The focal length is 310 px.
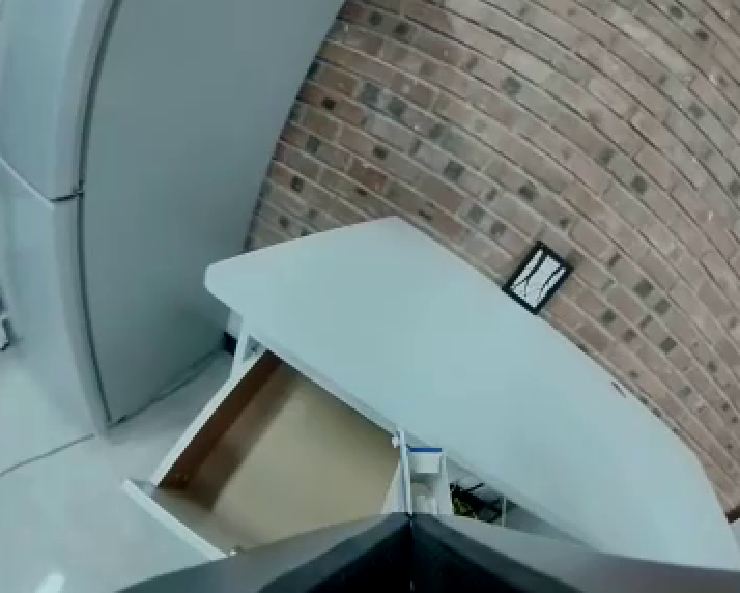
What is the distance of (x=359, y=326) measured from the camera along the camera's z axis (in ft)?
1.144

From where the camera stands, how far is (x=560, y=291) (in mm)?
720

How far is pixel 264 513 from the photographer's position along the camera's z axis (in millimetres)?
371

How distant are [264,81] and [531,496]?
0.852m

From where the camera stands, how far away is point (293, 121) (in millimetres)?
839

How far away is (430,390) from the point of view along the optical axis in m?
0.312

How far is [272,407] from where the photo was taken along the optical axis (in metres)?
0.471

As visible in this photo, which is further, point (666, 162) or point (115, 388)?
point (115, 388)

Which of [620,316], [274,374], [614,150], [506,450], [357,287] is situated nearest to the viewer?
[506,450]

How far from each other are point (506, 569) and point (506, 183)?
30.91 inches

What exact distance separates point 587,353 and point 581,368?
0.149m

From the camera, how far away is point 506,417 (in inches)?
13.18

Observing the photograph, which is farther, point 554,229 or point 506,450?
point 554,229

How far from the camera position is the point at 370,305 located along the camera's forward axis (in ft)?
1.296

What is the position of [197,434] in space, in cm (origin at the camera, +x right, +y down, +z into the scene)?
(-21.8, 16.1, 34.2)

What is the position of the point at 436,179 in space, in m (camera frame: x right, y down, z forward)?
(0.157, -0.292, 0.759)

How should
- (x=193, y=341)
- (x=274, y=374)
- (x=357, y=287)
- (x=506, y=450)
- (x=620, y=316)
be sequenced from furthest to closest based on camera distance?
(x=193, y=341)
(x=620, y=316)
(x=274, y=374)
(x=357, y=287)
(x=506, y=450)

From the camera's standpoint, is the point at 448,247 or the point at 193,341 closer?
the point at 448,247

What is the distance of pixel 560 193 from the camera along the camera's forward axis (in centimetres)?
65.9

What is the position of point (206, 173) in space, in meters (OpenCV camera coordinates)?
(-0.350, -0.272, 0.645)

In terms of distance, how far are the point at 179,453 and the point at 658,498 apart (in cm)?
76.0

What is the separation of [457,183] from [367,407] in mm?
646

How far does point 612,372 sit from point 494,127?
0.719m
